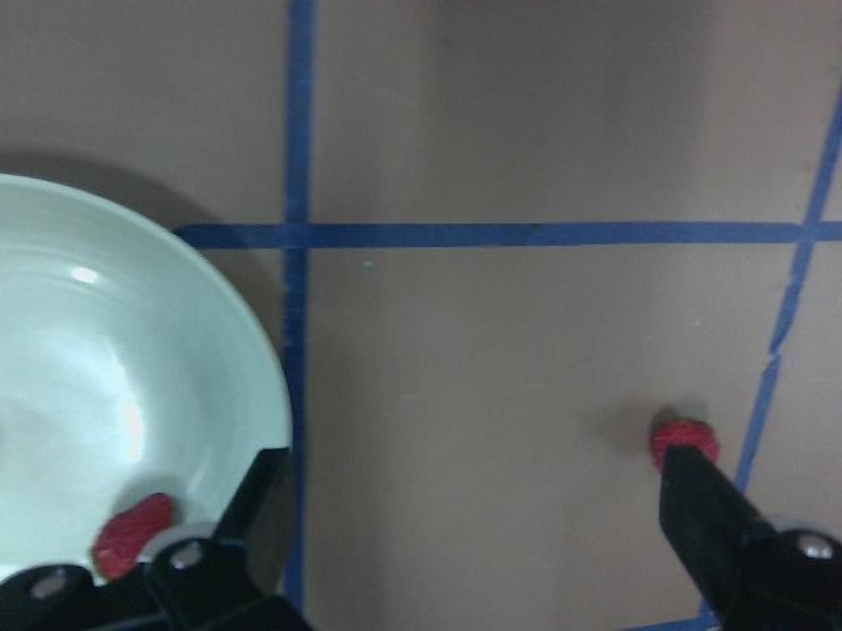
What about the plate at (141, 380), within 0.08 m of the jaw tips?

No.

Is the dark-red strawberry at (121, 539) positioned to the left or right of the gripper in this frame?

With respect to the fingers, the dark-red strawberry at (121, 539) is located on the left.

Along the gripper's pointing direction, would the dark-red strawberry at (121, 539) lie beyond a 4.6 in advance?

No.

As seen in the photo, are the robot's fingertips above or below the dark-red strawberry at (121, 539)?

In the photo, the robot's fingertips are above the dark-red strawberry at (121, 539).

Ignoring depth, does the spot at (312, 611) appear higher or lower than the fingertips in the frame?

The spot at (312, 611) is lower in the frame.

